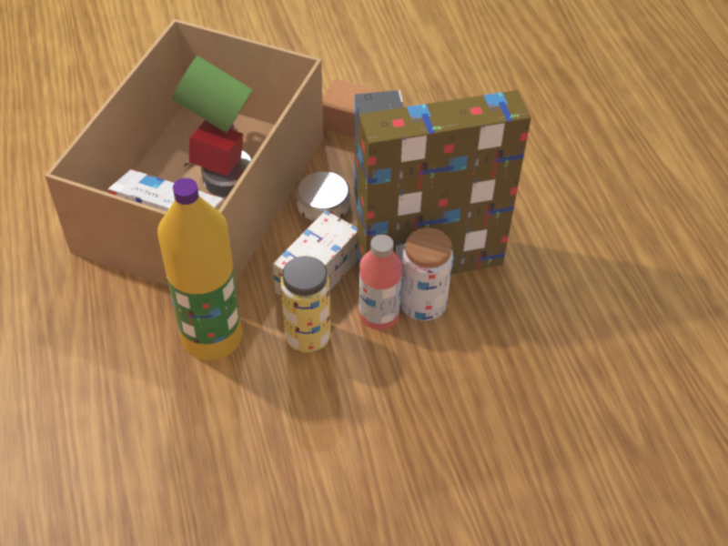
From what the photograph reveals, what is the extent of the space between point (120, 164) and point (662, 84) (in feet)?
3.140

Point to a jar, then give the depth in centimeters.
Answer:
(306, 304), 136.7 centimeters

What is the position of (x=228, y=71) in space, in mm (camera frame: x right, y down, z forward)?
(-224, -333, 1695)

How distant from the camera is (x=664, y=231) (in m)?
1.616

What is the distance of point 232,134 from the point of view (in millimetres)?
1611

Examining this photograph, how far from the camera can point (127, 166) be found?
165.2 centimetres

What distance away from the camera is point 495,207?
1.454 metres

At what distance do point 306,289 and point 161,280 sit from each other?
0.291 meters

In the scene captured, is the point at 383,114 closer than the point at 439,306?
Yes

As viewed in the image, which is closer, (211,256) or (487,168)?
(211,256)

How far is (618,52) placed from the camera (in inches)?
74.27

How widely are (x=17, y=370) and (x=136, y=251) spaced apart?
236 mm

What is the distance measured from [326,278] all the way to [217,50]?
515 millimetres

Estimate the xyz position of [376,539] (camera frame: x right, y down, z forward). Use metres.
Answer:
(0.015, 0.335, 1.289)

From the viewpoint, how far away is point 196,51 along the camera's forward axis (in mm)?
1689

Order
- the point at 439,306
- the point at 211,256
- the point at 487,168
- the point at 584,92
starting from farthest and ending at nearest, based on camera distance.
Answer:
the point at 584,92 > the point at 439,306 > the point at 487,168 > the point at 211,256

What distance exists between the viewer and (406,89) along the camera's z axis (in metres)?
1.815

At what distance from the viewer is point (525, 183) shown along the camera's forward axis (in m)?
1.676
